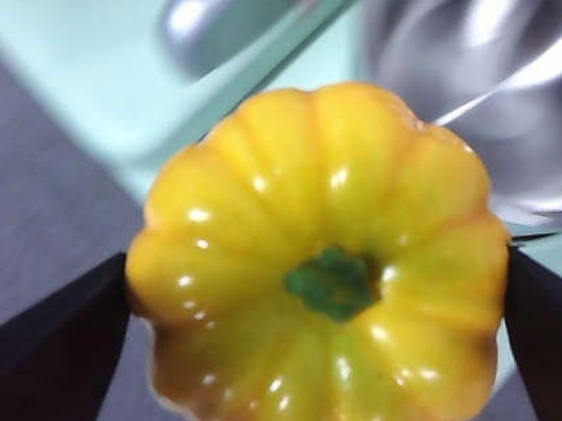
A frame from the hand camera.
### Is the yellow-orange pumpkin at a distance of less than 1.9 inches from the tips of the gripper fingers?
Yes

